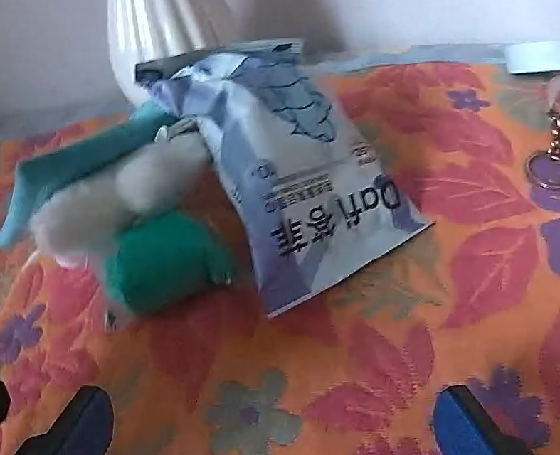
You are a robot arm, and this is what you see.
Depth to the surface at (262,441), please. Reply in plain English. Around 13.2 cm.
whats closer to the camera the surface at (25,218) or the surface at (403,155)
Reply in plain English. The nearer one is the surface at (25,218).
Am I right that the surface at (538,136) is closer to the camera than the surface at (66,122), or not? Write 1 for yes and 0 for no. 1
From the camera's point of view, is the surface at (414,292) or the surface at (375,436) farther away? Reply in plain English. The surface at (414,292) sits farther back.
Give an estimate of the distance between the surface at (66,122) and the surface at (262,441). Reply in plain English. Around 35.6 cm, point to point.
